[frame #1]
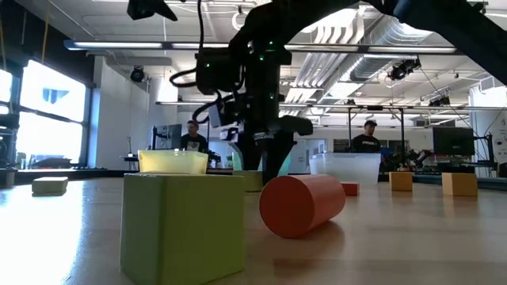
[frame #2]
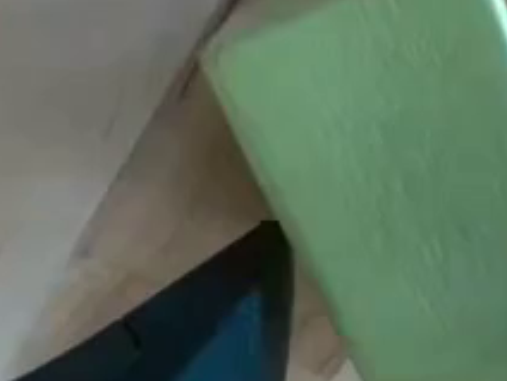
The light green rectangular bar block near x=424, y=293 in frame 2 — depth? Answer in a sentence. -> The camera sees the light green rectangular bar block near x=424, y=293 in frame 2 at a depth of 3.5 inches.
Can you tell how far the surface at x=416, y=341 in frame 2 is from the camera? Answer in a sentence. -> Relative to the camera, the surface at x=416, y=341 in frame 2 sits at a depth of 3.6 inches.
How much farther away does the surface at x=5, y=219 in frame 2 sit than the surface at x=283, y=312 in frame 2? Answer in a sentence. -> Relative to the surface at x=283, y=312 in frame 2, the surface at x=5, y=219 in frame 2 is further back by 0.9 inches.
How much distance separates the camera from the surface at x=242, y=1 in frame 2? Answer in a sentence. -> The surface at x=242, y=1 in frame 2 is at a depth of 4.1 inches.
